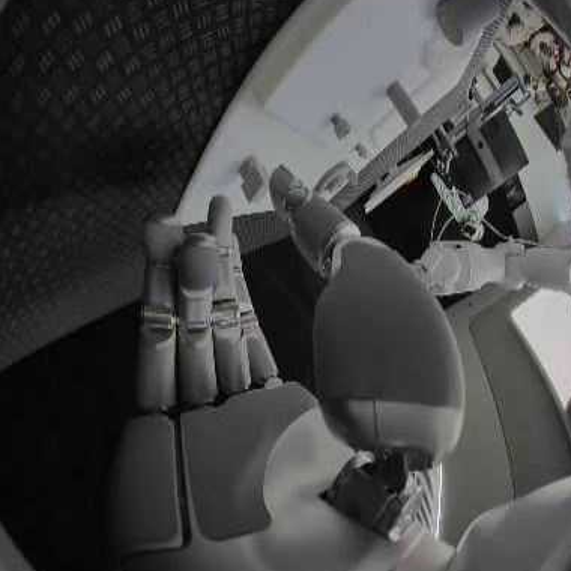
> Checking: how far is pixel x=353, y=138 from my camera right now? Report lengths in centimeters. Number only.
23.1
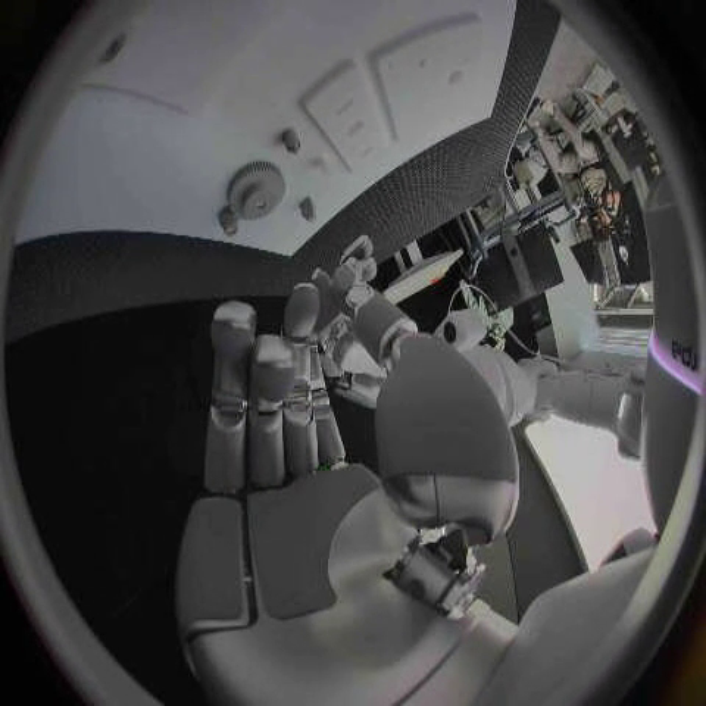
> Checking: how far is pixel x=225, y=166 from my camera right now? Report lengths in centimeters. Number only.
12.8
